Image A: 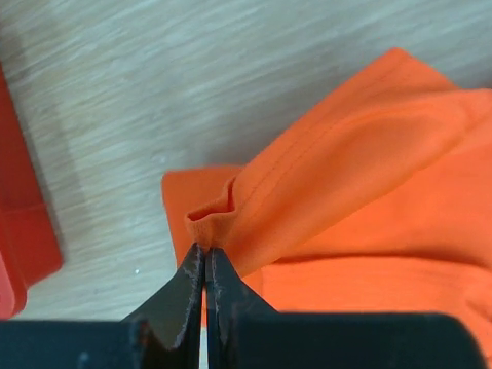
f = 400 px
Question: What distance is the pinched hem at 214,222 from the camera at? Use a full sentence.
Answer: The pinched hem at 214,222 lies at roughly 6.5 in from the camera.

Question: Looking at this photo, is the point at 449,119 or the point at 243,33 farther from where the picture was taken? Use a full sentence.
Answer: Between the point at 243,33 and the point at 449,119, the one that lies farther from the camera is the point at 243,33.

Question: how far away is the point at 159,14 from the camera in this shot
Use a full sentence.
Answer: The point at 159,14 appears at a camera distance of 11.7 in.

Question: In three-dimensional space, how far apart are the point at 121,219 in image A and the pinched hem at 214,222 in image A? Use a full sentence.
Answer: Measured point to point, the point at 121,219 in image A and the pinched hem at 214,222 in image A are 7.3 in apart.

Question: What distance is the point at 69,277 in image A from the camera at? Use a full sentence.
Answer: The range from the camera to the point at 69,277 in image A is 13.6 in.

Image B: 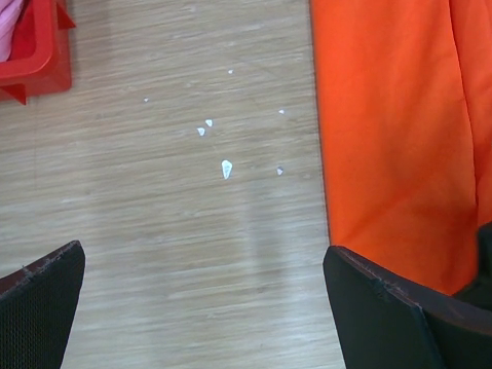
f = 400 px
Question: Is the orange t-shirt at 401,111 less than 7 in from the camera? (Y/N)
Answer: N

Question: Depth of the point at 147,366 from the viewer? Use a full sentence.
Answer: Seen from the camera, the point at 147,366 lies at a depth of 13.1 in.

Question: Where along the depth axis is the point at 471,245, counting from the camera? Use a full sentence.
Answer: The distance between the camera and the point at 471,245 comes out to 13.2 in.

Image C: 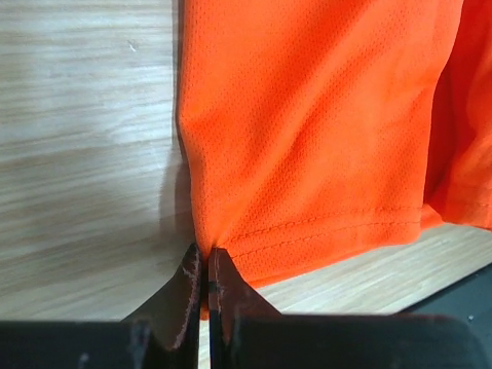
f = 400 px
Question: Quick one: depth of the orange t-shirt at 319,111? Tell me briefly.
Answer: The orange t-shirt at 319,111 sits 6.3 in from the camera.

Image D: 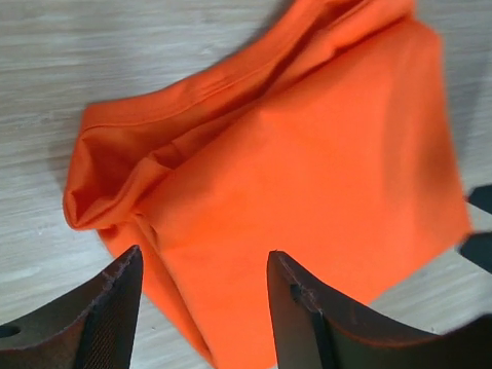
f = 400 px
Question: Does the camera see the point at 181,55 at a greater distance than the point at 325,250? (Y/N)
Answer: N

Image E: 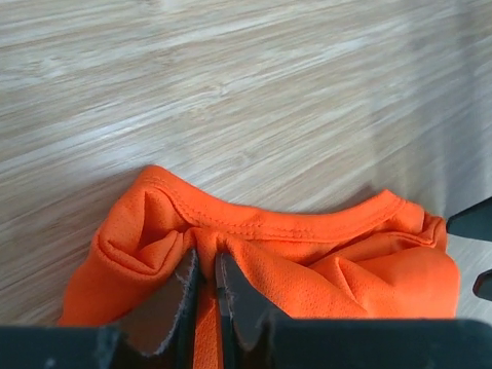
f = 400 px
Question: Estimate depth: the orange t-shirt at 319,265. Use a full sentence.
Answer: Seen from the camera, the orange t-shirt at 319,265 lies at a depth of 7.0 in.

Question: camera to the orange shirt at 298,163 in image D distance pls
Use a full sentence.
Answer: From the lens, the orange shirt at 298,163 in image D is about 9.0 in away.

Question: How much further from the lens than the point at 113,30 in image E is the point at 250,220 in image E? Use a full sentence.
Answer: The point at 250,220 in image E is more remote from the camera than the point at 113,30 in image E by 1.4 in.

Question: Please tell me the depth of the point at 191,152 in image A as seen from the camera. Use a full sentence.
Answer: The depth of the point at 191,152 in image A is 12.0 in.

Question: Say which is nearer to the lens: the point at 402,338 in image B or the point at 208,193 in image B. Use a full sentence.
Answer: Checking the point at 402,338 in image B against the point at 208,193 in image B, the one with less depth is the point at 402,338 in image B.

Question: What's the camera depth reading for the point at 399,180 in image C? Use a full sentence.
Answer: Relative to the camera, the point at 399,180 in image C sits at a depth of 7.7 in.

